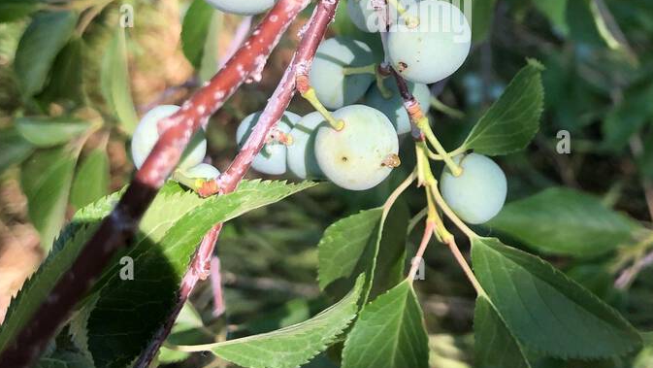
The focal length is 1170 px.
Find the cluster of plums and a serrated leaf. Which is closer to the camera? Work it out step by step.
Cluster of plums: pixel (344, 83), depth ≈ 29.3 cm
Serrated leaf: pixel (163, 266), depth ≈ 24.6 cm
Compare the depths: 24.6 < 29.3
Closer: serrated leaf
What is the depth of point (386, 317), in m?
0.285
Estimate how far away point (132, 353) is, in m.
0.244
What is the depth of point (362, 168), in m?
0.259
